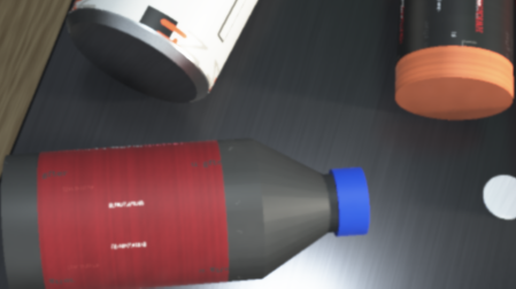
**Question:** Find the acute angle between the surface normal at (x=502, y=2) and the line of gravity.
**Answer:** 43 degrees

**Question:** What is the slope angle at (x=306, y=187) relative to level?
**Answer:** 32 degrees

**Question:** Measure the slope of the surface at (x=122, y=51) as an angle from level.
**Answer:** 90 degrees

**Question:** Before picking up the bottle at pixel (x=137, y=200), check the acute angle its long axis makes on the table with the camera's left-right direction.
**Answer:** 6 degrees

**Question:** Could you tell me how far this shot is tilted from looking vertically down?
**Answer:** 19 degrees

